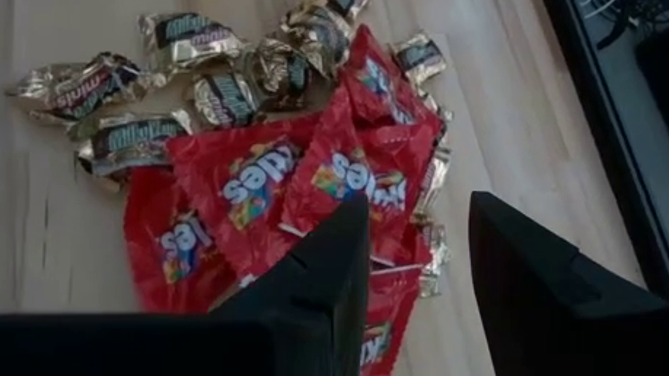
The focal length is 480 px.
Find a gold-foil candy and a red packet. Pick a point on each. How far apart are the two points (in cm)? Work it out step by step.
Gold-foil candy: pixel (187, 40), depth ≈ 22.4 cm
Red packet: pixel (182, 273), depth ≈ 18.8 cm
Difference in the image plane ≈ 10.0 cm
Depth difference = 22.4 - 18.8 = 3.6 cm
Straight-line distance = sqrt(difference in the image plane^2 + depth difference^2) = sqrt(10.0^2 + 3.6^2) = 10.6 cm
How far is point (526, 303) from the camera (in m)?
0.07
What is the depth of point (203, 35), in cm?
22.7
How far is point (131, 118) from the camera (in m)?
0.20
